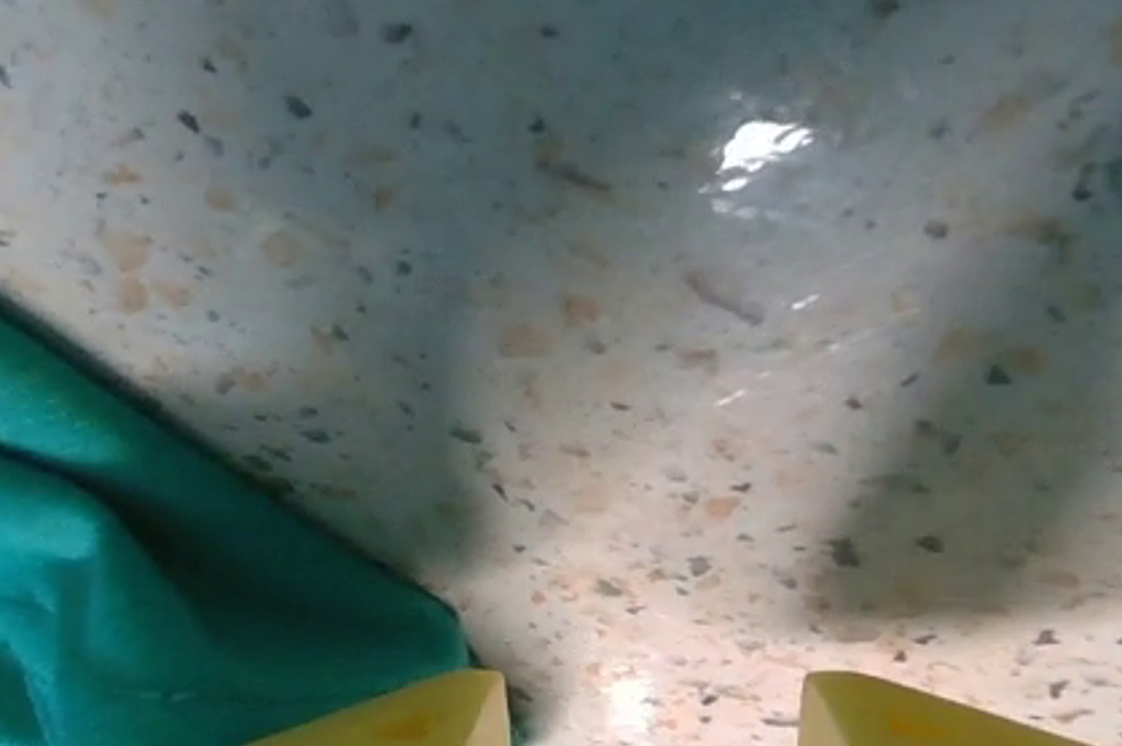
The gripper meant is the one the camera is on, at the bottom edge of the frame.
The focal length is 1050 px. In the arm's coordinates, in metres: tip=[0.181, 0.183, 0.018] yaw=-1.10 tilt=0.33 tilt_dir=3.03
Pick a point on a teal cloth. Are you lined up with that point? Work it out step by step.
Teal cloth: at (38, 605)
Going straight down, the gripper lands at: (674, 614)
Gap right in the picture: about -0.062 m
Gap up in the picture: about -0.001 m
Picture right, in the arm's axes = (cos(yaw), sin(yaw)) = (cos(-1.10), sin(-1.10)) = (0.454, -0.891)
Picture up, in the arm's axes = (-sin(yaw), cos(yaw)) = (0.891, 0.454)
Move = gap right * picture right + gap up * picture up = -0.062 * (0.454, -0.891) + (-0.001) * (0.891, 0.454) = (-0.029, 0.055) m
Goal = tip + move = (0.181, 0.183) + (-0.029, 0.055) = (0.152, 0.238) m
Distance to move = sqrt((-0.029)^2 + 0.055^2) = 0.062 m
Lined up (within 0.02 m)? 0.062 >= 0.02, so no
